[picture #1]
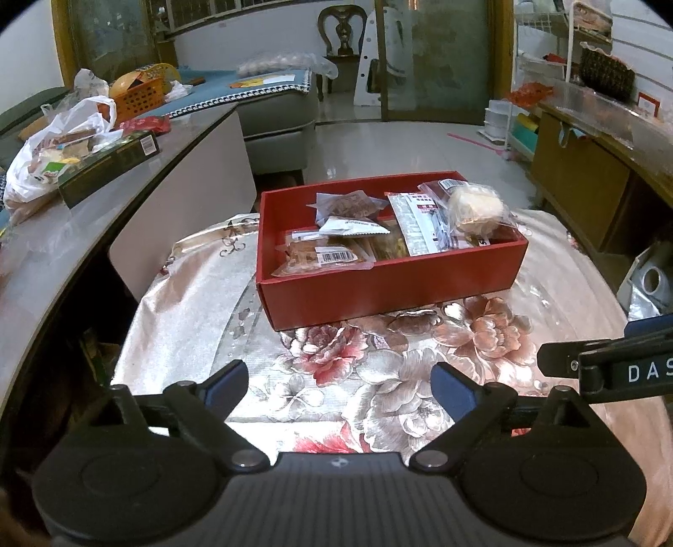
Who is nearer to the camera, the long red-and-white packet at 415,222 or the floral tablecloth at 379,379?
the floral tablecloth
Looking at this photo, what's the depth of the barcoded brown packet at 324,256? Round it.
0.29 meters
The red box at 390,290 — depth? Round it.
0.30 meters
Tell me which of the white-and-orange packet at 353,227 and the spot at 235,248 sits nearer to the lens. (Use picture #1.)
the white-and-orange packet at 353,227
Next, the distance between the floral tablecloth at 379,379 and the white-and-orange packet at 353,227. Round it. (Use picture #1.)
0.15 meters
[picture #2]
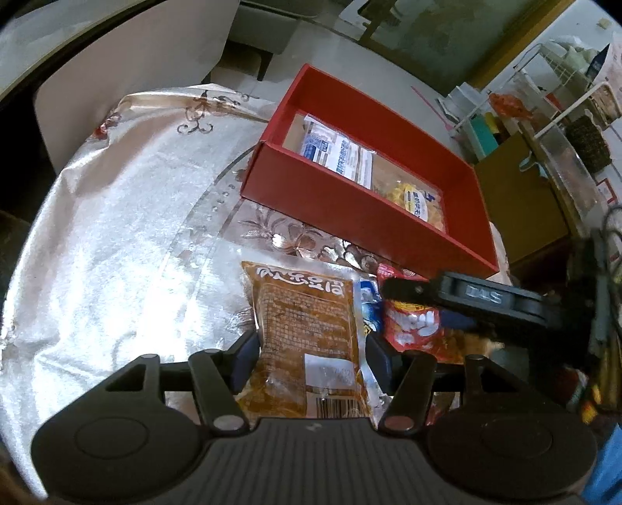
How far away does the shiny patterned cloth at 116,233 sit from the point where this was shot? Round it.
0.19 meters
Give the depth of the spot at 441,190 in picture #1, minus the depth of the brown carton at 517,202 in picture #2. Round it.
-0.37 meters
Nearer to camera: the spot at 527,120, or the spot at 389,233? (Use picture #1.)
the spot at 389,233
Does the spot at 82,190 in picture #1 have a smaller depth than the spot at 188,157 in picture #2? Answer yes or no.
no
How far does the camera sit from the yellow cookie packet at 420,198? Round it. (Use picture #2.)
0.33 meters
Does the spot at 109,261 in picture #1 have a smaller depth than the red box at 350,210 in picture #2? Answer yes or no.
no
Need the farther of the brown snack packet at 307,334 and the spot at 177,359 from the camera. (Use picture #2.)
the spot at 177,359
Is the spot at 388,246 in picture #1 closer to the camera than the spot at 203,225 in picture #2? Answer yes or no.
no
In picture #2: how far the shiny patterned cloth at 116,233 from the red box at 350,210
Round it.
0.20 meters
